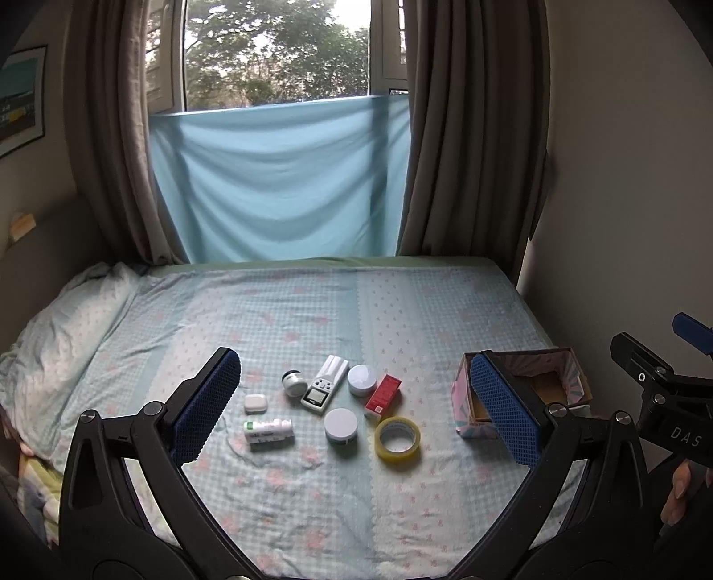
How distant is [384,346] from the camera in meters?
0.730

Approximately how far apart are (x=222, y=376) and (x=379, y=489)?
0.500 meters

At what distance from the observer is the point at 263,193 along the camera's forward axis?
114.4cm

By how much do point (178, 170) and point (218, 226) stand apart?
355 mm

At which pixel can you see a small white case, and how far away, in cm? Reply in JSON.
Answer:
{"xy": [255, 404], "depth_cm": 56.6}

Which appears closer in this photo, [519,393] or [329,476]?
[519,393]

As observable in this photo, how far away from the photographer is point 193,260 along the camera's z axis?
1.302 metres

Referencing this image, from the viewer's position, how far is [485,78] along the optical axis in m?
0.727

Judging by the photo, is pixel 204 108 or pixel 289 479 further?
pixel 204 108

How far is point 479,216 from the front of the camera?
3.465 feet

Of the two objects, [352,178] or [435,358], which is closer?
[435,358]

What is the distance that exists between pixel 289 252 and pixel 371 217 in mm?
429

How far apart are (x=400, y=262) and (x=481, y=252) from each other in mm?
409

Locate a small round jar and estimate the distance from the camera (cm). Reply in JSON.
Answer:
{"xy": [293, 382], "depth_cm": 58.7}

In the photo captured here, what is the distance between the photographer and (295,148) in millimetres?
1045

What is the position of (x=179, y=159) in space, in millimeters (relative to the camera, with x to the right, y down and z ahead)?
(-823, -534, 1000)

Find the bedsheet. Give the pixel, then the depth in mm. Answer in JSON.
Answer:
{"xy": [312, 312], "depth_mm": 836}

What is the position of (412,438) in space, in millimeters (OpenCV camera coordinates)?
(119, 353, 511)

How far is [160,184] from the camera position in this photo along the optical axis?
3.335 ft

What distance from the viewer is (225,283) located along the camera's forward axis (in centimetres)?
95.0
